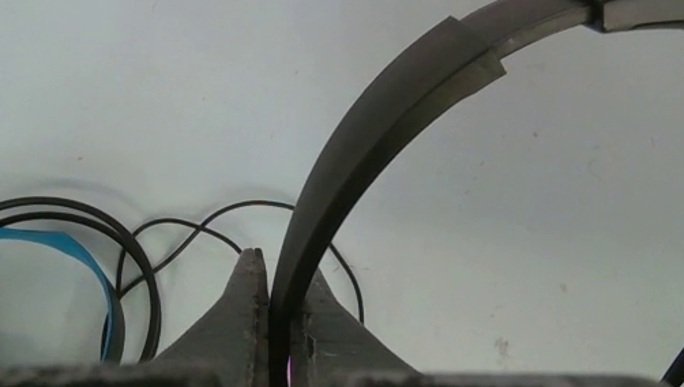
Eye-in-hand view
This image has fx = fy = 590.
camera range to point 89,277: 43.4 cm.
camera range to point 376,47: 54.5 cm.
camera range to point 424,286: 46.3 cm.
camera range to point 6,41: 50.6 cm.
camera range to point 327,36: 54.4 cm.
camera range to point 136,273: 44.0 cm.
distance camera to point 324,222: 9.6 cm.
point 89,277 distance from point 6,41: 24.2 cm.
